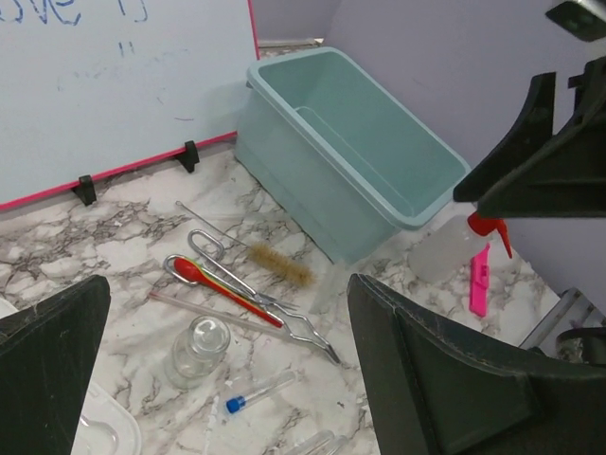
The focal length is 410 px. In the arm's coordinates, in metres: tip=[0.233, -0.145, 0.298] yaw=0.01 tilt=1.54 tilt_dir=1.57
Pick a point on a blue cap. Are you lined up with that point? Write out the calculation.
Blue cap: at (236, 403)
Spot straight below the gripper: (128, 441)
Error right in the image ≈ 0.099 m
Error up in the image ≈ 0.042 m
Image right, in the arm's axes = (cos(yaw), sin(yaw)) = (cos(0.01), sin(0.01)) = (1.000, 0.010)
Image up, in the arm's axes = (-sin(yaw), cos(yaw)) = (-0.010, 1.000)
Move = error right · image right + error up · image up = 0.099 · (1.000, 0.010) + 0.042 · (-0.010, 1.000) = (0.099, 0.043) m
New position = tip + move = (0.233, -0.145) + (0.099, 0.043) = (0.332, -0.102) m
Distance to move = √(0.099² + 0.043²) = 0.108 m
Lined up (within 0.02 m)? 0.108 ≥ 0.02, so no
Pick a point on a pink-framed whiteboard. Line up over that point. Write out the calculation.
Pink-framed whiteboard: at (74, 87)
Spot straight below the gripper: (128, 441)
Error right in the image ≈ -0.128 m
Error up in the image ≈ 0.327 m
Image right, in the arm's axes = (cos(yaw), sin(yaw)) = (cos(0.01), sin(0.01)) = (1.000, 0.010)
Image up, in the arm's axes = (-sin(yaw), cos(yaw)) = (-0.010, 1.000)
Move = error right · image right + error up · image up = -0.128 · (1.000, 0.010) + 0.327 · (-0.010, 1.000) = (-0.131, 0.326) m
New position = tip + move = (0.233, -0.145) + (-0.131, 0.326) = (0.102, 0.181) m
Distance to move = √((-0.131)² + 0.326²) = 0.351 m
Lined up before moving (within 0.02 m)? 0.351 ≥ 0.02, so no
